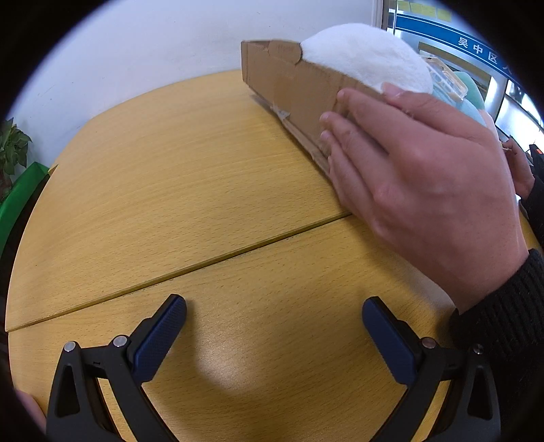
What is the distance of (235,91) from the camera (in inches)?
14.93

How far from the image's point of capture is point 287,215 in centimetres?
16.2

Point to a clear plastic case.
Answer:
(445, 80)

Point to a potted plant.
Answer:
(10, 150)

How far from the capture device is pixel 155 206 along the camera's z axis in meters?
0.170

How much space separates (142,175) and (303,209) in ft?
0.598

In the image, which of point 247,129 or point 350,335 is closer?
point 350,335

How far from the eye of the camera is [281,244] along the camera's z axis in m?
0.149

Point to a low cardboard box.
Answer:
(289, 82)

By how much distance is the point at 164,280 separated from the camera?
0.429 feet

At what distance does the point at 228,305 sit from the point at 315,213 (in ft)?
0.313

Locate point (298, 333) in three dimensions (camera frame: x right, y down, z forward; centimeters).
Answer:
(1.6, 5.9, 11.6)

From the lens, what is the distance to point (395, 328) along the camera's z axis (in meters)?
0.076

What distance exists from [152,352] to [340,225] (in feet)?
0.494

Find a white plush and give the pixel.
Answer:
(367, 54)

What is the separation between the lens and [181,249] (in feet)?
0.474

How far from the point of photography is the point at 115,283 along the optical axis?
0.126 meters

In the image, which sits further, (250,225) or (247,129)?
(247,129)

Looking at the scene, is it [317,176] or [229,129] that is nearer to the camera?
[317,176]

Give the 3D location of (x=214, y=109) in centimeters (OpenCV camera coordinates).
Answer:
(-10.1, -21.6, 30.7)
